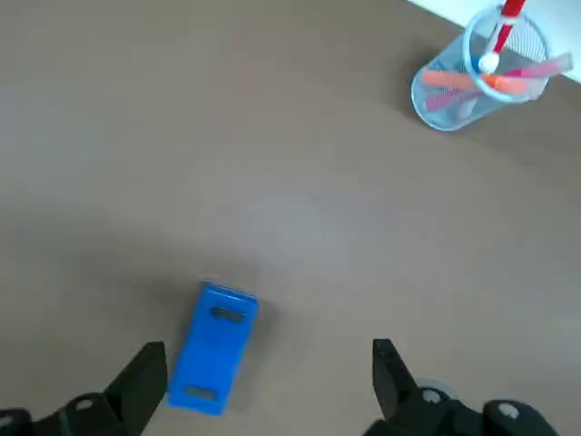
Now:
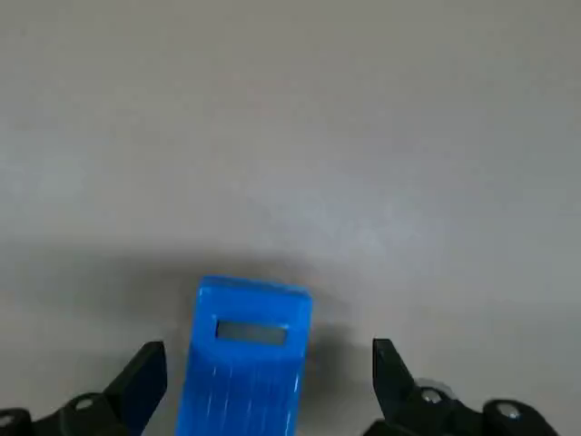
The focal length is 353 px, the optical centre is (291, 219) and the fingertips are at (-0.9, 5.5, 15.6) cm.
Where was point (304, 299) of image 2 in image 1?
[254, 302]
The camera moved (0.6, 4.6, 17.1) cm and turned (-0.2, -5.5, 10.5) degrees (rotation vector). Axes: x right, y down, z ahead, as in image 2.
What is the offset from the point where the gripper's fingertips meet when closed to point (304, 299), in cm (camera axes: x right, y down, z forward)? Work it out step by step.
In image 1: (254, 302)
Lens distortion: small
With the camera's turn undone = (254, 302) rotated by (0.2, 5.5, -10.5) degrees = (303, 303)
Shift in y = 303 − 299 = 4 px, too small to triangulate
Depth by eye ≈ 15.3 cm
Right of the camera = (x − centre x) × depth ÷ focal length = (304 − 291) × 15.3 ÷ 353 = 0.6 cm
Down from the camera = (y − centre y) × depth ÷ focal length = (299 − 219) × 15.3 ÷ 353 = 3.5 cm
From the fingertips = (right, down, depth) − fingertips = (0.6, 3.5, 15.3) − (-0.9, 5.5, 15.6) = (1.5, -2.0, -0.3) cm
If I closed now, would that point be between the fingertips? no
